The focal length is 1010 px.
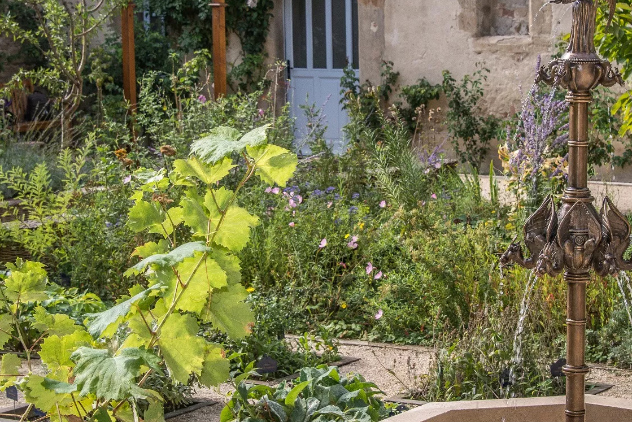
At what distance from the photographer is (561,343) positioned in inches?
179

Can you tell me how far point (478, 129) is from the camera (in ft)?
33.9

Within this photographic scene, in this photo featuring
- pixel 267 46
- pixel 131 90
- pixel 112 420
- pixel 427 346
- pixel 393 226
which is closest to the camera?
pixel 112 420

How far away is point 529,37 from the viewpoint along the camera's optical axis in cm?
1004

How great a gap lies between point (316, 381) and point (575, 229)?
74.1 inches

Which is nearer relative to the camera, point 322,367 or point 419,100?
point 322,367

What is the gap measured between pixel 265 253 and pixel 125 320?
3982 millimetres

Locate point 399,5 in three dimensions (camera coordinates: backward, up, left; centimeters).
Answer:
(-1085, 223, -90)

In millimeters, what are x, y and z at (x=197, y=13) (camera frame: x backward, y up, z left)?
(-12068, 2372, 1423)

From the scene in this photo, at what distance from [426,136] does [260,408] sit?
6.88 m

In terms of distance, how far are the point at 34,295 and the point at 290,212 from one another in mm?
4145

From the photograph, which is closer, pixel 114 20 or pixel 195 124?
pixel 195 124

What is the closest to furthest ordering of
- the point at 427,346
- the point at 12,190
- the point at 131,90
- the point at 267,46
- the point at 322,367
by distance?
the point at 322,367, the point at 427,346, the point at 12,190, the point at 131,90, the point at 267,46

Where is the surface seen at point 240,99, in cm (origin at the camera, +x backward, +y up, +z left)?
(-785, 87, 58)

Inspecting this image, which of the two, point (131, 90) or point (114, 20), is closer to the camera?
point (131, 90)

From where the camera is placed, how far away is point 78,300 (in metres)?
4.66

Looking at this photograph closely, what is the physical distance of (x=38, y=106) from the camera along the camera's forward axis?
10.1 m

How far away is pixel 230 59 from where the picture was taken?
12055 millimetres

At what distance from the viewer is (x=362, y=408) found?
3.62 metres

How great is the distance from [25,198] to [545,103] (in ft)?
11.3

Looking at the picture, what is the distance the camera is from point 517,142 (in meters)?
8.17

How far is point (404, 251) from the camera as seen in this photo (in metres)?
5.61

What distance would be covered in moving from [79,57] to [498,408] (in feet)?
24.5
